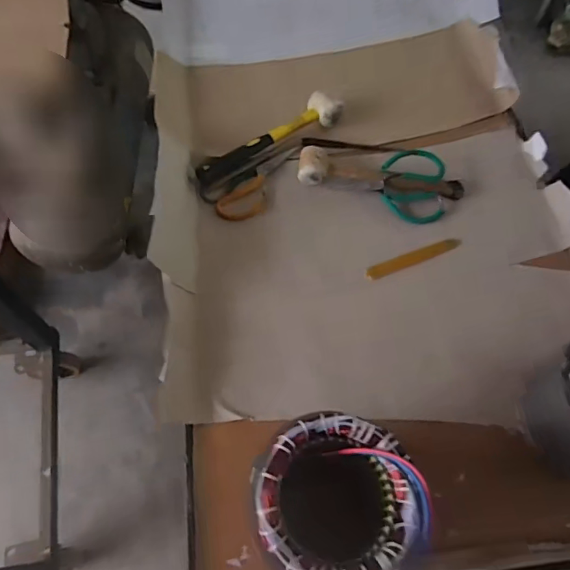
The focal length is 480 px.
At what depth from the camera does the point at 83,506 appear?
1256 millimetres

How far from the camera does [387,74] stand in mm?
803

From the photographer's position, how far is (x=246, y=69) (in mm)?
830

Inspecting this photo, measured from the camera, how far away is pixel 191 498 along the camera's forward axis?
0.543m

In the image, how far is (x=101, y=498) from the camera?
4.191 feet

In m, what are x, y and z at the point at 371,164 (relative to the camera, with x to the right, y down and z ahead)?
(0.139, -0.193, 0.762)

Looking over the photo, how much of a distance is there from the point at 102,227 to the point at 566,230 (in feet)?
3.798

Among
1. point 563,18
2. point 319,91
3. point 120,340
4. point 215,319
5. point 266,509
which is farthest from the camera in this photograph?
point 563,18

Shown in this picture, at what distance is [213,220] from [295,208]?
13.0cm

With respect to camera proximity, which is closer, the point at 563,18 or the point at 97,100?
the point at 97,100

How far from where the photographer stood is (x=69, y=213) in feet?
4.410

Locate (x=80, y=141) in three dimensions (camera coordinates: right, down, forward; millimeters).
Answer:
(-560, -395, 1306)

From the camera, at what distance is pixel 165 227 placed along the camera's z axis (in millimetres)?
645

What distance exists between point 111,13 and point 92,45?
417 millimetres

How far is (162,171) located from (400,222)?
36.7 centimetres

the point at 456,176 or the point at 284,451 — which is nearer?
the point at 284,451

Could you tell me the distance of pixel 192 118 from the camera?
837 millimetres

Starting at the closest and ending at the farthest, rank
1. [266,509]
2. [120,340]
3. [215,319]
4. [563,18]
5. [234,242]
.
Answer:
[266,509], [215,319], [234,242], [120,340], [563,18]

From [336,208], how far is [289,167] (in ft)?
0.347

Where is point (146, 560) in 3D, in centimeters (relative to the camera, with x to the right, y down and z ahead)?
(-35.9, 71.3, 123.1)

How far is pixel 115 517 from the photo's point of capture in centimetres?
126.3

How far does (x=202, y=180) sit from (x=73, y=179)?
0.757 m

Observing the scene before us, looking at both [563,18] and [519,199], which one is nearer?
[519,199]
